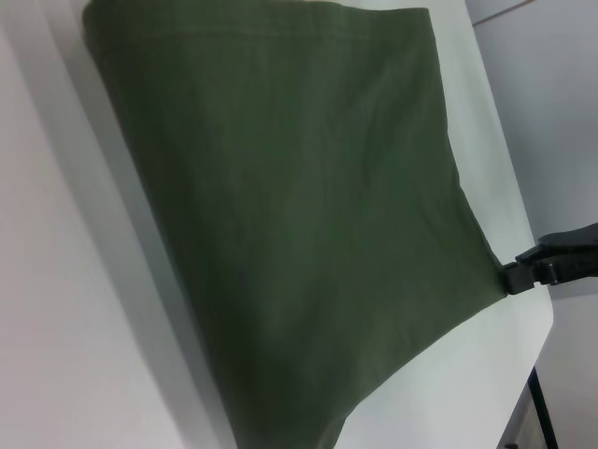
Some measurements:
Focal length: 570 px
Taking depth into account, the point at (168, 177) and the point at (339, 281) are 100mm apart.
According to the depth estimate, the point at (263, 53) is 255mm from the camera.
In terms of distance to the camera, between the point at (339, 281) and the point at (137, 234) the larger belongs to the point at (339, 281).
